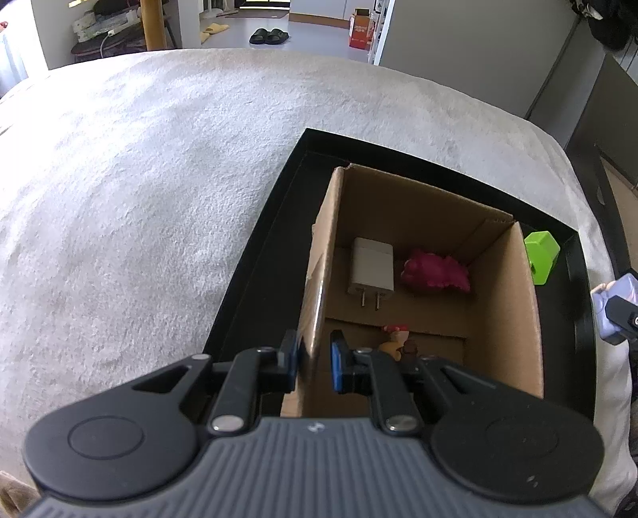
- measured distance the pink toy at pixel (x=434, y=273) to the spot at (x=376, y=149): 16.1 cm.
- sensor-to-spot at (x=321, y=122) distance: 38.5 cm.
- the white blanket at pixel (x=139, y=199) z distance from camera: 27.5 cm.
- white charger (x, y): (x=371, y=268)
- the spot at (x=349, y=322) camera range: 21.8 cm.
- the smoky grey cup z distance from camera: Not in view.
